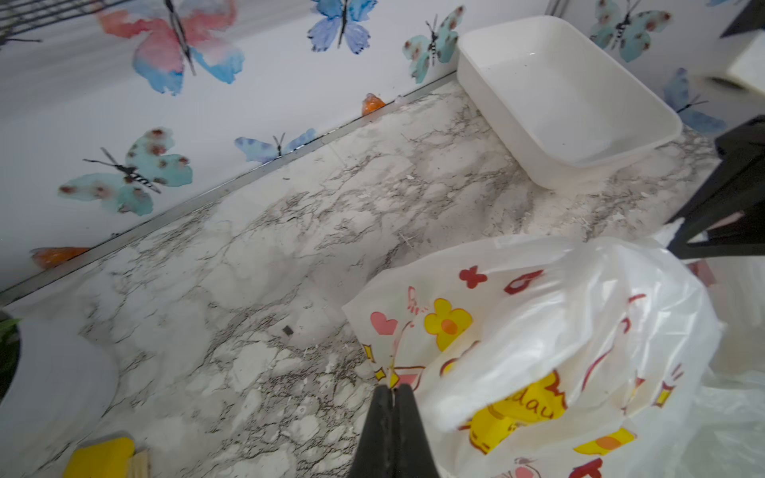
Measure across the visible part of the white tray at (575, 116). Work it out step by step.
Physical span ≈ 25.1 cm
Edge pixels: (500, 138), (609, 55)
Span in the image = sqrt((609 - 500)^2 + (138 - 55)^2) = 137 px
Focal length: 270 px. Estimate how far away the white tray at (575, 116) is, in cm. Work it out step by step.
Depth = focal length * physical span / span in the image = 270 * 25.1 / 137 = 49.5 cm
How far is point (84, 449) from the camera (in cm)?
27.9
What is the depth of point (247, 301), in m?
0.357
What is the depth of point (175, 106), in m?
0.349
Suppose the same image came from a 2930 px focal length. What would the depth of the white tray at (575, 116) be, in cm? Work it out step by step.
Depth = focal length * physical span / span in the image = 2930 * 25.1 / 137 = 536.8 cm
